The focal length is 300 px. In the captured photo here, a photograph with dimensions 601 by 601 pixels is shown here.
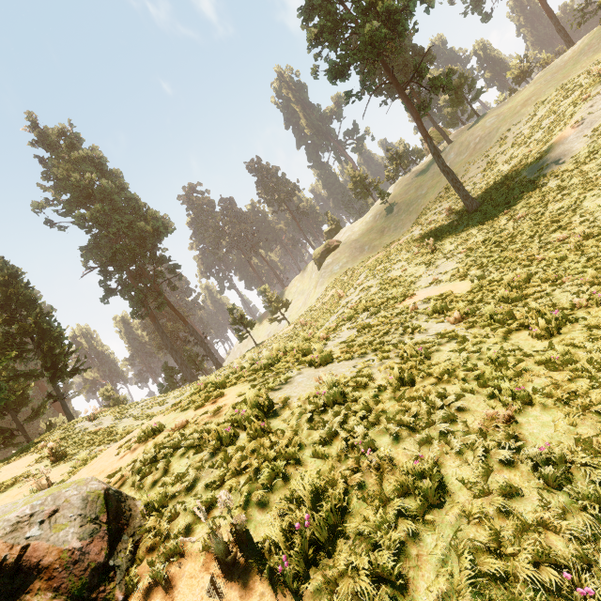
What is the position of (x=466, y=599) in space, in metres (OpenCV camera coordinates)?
(1.45, 2.61, 2.62)

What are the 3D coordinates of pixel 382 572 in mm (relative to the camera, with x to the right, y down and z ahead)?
(786, 2599, 2873)

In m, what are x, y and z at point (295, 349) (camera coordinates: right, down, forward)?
(-0.15, 1.46, 8.89)

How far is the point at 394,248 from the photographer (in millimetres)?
25672

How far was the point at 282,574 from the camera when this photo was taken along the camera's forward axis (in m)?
3.14

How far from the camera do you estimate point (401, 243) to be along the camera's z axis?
2630cm

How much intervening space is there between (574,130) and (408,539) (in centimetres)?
2428

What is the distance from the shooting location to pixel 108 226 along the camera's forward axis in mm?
42438

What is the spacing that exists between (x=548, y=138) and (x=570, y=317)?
67.6ft

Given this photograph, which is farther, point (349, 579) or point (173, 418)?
point (173, 418)

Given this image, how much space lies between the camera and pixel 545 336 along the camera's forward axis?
5938 millimetres

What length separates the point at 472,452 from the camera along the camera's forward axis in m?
3.89

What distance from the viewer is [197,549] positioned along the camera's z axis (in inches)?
140

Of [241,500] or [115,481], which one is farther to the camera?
[115,481]

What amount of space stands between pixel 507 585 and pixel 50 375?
96.0 feet

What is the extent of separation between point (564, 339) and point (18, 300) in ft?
110

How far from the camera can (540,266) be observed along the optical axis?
9.98 m

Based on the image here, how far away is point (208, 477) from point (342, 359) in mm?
3903

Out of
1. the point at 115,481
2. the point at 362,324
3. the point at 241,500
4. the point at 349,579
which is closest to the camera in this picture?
the point at 349,579

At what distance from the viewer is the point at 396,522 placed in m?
3.29

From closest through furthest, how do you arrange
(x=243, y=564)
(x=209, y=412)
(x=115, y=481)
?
(x=243, y=564) < (x=115, y=481) < (x=209, y=412)

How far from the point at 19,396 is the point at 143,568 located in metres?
34.7

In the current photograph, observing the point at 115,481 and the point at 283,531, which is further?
the point at 115,481
